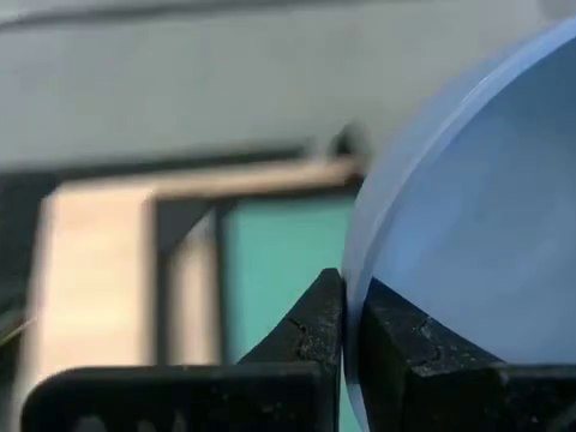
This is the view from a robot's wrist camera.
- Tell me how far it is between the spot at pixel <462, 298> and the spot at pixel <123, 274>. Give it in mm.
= 322
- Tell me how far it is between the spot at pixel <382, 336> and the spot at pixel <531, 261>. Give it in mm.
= 91
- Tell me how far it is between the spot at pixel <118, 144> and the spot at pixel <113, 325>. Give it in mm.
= 215
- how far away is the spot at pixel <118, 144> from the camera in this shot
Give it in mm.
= 459
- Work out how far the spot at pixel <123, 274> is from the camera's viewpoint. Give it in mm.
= 369
